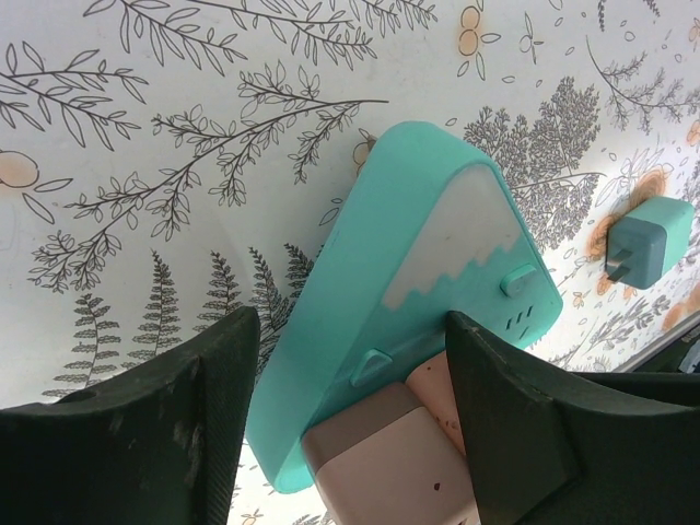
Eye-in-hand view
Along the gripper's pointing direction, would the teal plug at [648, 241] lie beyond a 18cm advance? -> nope
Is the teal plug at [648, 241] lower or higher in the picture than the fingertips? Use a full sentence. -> The teal plug at [648, 241] is higher in the picture.
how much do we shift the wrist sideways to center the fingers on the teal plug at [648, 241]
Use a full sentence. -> I need to move sideways to line up with the teal plug at [648, 241], and the move is 17.3cm right.
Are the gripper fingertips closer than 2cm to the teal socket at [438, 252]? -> nope
